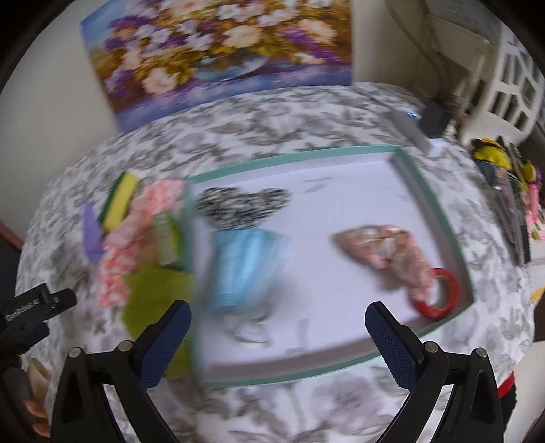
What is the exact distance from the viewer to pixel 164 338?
74 millimetres

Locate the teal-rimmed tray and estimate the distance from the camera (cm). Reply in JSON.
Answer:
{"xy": [433, 204], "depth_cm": 20.6}

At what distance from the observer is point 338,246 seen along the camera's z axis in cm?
21.5

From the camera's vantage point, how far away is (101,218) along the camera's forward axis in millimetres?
205

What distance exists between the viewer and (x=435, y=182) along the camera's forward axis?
9.71 inches

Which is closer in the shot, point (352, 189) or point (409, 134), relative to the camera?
point (352, 189)

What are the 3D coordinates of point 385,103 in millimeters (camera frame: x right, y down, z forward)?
(240, -301, 342)

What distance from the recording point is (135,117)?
0.367 metres

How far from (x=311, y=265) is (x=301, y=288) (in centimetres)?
2.6

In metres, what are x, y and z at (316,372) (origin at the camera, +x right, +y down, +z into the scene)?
(0.033, 0.109, 0.146)

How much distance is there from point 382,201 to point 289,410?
0.837 feet

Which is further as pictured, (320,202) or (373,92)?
(373,92)

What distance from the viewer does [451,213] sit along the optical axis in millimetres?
222

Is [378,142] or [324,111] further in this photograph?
[324,111]

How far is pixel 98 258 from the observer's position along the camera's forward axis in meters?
0.224

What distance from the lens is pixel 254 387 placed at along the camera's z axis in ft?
0.535

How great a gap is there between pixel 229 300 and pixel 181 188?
19.4 cm

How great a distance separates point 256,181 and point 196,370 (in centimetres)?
22.9
